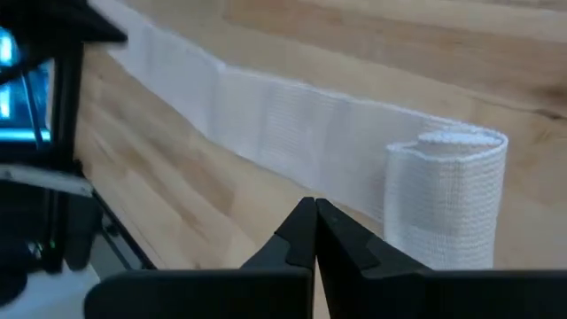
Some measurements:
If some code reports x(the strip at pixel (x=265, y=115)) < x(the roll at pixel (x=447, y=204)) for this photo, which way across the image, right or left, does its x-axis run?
Right

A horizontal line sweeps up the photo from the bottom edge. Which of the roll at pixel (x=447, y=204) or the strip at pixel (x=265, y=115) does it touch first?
The roll

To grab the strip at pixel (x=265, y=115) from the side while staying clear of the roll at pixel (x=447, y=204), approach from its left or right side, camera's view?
Left

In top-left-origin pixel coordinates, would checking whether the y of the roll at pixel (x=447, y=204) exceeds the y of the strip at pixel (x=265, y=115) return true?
Yes

